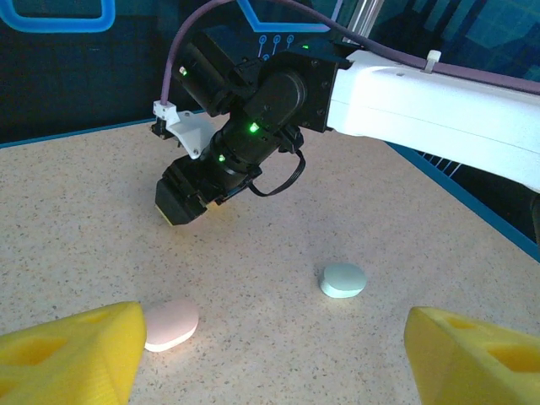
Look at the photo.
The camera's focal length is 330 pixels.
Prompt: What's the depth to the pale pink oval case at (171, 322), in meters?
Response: 0.322 meters

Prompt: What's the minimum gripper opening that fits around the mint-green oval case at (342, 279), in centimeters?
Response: 6.3 centimeters

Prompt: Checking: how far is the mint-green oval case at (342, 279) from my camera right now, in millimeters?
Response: 414 millimeters

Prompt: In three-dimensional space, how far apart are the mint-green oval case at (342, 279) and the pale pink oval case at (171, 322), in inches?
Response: 8.3 inches

